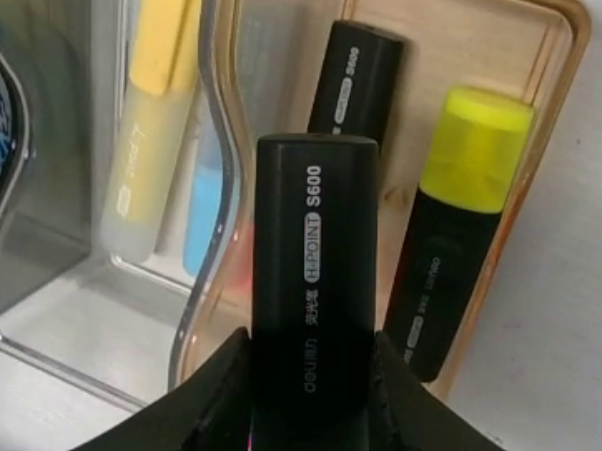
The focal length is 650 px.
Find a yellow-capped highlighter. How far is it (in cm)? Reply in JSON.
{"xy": [162, 89], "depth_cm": 21.9}
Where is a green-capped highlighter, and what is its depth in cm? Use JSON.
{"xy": [316, 180], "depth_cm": 13.3}
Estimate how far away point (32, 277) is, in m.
0.275
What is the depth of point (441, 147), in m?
0.195
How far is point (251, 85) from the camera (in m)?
0.225
